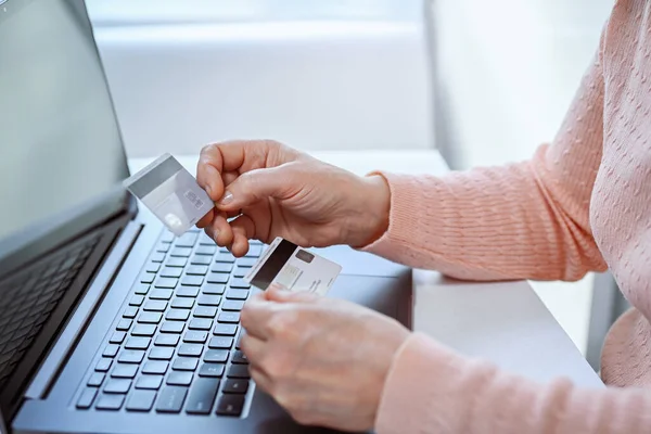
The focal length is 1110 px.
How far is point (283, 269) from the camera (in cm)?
107.5
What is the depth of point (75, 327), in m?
1.07
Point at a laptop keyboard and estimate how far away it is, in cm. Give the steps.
Position in the image: (178, 334)
Edge pixels: (139, 410), (221, 250)
Size in the image = √((221 − 139)² + (410 − 250)²) = 180 px
True size ≈ 17.1 cm
Depth = focal length × true size / size in the image = 1110 × 17.1 / 180 = 105.5 cm
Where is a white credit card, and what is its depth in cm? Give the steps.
Position in the image: (293, 269)
Edge pixels: (254, 265), (339, 273)
Size in the image = √((339 − 254)² + (273 − 265)²) = 85 px
True size ≈ 8.2 cm
Depth = focal length × true size / size in the image = 1110 × 8.2 / 85 = 107.1 cm
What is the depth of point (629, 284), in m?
1.07
